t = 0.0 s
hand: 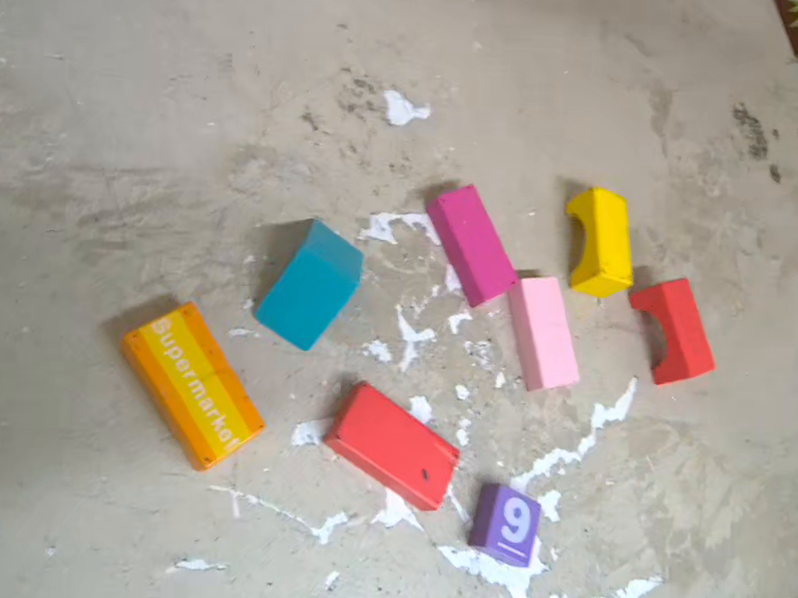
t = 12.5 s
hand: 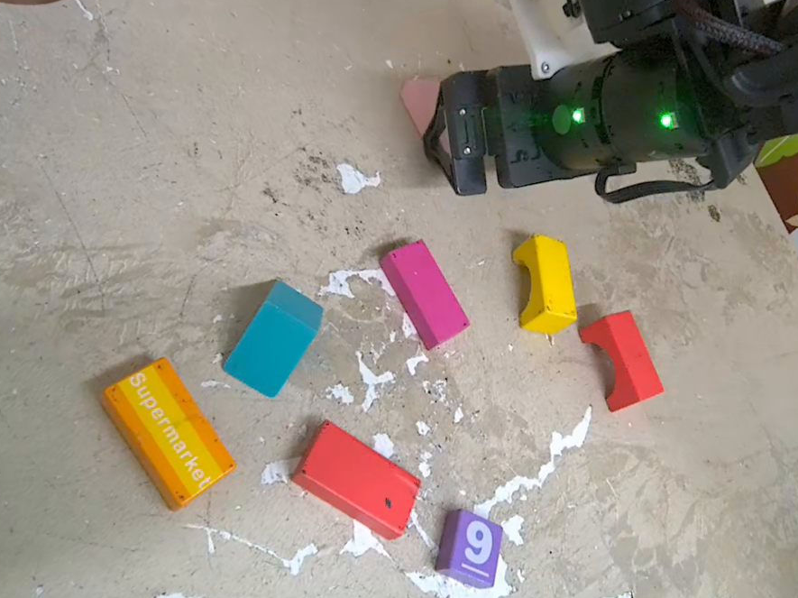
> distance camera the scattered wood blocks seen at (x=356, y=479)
30.1 cm
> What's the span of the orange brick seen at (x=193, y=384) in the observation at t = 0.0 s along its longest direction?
5.8 cm
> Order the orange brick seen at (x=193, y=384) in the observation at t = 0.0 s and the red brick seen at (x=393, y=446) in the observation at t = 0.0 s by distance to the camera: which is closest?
the orange brick
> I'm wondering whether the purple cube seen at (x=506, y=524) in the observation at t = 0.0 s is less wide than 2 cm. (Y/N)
N
